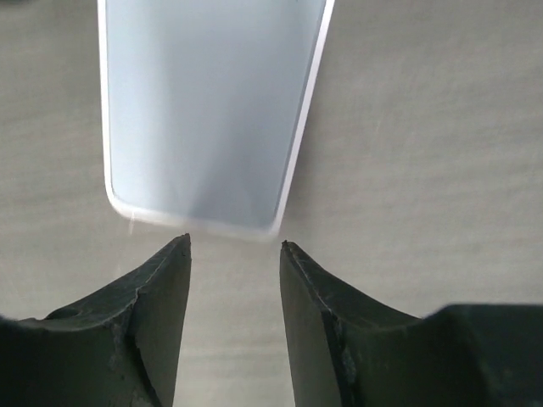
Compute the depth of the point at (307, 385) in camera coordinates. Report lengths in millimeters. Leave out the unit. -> 99
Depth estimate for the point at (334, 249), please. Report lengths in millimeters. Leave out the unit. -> 176
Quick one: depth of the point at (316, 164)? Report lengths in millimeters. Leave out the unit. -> 156
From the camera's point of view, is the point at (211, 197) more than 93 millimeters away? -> Yes
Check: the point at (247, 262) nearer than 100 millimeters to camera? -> No
